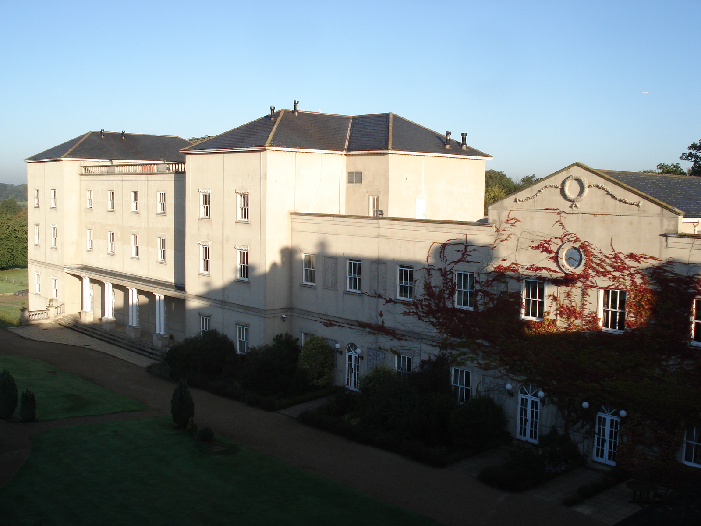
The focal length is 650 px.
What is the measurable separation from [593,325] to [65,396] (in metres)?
21.8

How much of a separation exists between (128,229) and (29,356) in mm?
9404

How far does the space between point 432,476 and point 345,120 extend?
19.9 metres

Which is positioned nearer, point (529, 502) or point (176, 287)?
point (529, 502)

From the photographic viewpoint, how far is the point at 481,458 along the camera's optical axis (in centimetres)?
2122

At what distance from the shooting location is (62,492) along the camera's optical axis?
18453 millimetres

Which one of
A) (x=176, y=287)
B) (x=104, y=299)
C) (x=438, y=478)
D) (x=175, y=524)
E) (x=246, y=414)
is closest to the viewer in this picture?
(x=175, y=524)

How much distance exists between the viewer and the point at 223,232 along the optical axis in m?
31.6

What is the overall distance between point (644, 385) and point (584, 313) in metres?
2.78

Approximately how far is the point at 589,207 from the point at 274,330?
15532 mm

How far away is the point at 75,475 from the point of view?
19.7m

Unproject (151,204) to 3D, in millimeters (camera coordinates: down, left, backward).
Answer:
(-3438, 11679, -38344)

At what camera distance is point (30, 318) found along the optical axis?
1766 inches

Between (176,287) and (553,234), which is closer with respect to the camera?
(553,234)

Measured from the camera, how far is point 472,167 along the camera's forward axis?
109ft

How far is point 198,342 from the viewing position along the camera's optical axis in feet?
102

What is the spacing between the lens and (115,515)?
1714 cm

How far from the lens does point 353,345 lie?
2775 centimetres

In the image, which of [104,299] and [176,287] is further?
[104,299]

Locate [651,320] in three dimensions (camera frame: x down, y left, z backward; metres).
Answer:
(1.65, -8.61, -18.64)

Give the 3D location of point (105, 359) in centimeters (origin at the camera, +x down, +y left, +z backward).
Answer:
(529, 1342, -3572)

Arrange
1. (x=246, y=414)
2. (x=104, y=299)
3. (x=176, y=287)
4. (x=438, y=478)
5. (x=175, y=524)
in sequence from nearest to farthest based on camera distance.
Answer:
(x=175, y=524), (x=438, y=478), (x=246, y=414), (x=176, y=287), (x=104, y=299)

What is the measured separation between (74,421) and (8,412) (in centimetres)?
237
